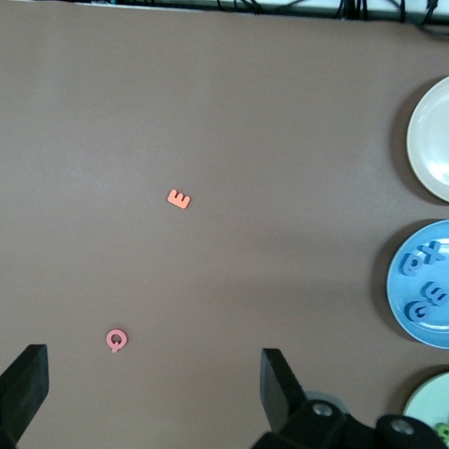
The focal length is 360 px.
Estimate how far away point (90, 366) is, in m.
0.602
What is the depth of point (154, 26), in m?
0.563
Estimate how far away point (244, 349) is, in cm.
58.6
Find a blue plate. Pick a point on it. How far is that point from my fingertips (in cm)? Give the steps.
Where the fingertips would meet: pixel (155, 365), depth ~ 16.4 cm
Blue plate: pixel (431, 270), depth ~ 55.7 cm
Ahead = object depth - fingertip depth = 55.7 - 16.4 = 39.3 cm
Right of the fingertips ~ 40.4 cm
Down from the fingertips ~ 0.3 cm
Total distance = sqrt(ahead**2 + right**2 + down**2) = sqrt(39.3**2 + 40.4**2 + 0.3**2) = 56.4 cm
